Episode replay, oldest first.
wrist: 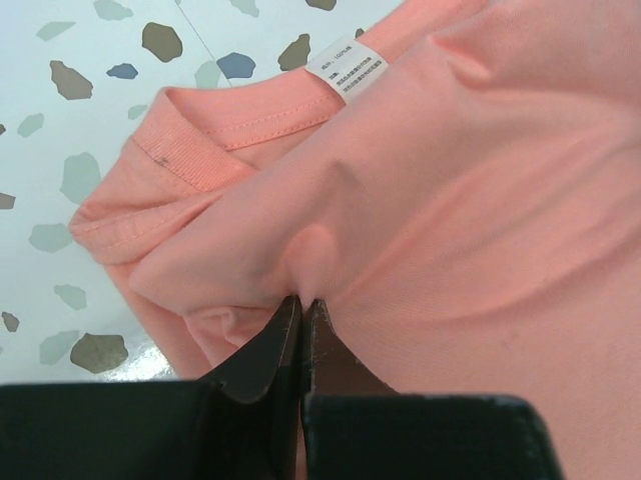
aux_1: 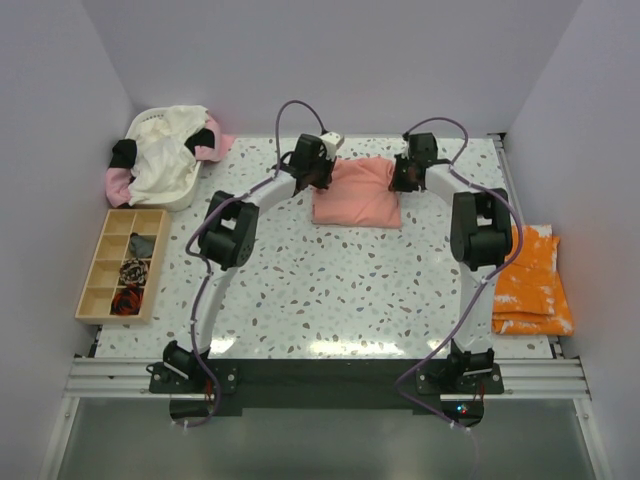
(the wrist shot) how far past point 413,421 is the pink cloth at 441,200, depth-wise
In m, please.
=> about 0.122 m
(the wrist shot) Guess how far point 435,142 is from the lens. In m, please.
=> about 0.148 m
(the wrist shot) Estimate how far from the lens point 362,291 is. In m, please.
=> about 0.152 m
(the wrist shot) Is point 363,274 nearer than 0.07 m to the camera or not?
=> no
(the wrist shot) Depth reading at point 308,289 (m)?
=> about 0.144 m
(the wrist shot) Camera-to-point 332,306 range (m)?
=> about 0.151 m
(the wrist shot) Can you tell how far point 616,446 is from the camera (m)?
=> about 0.144 m
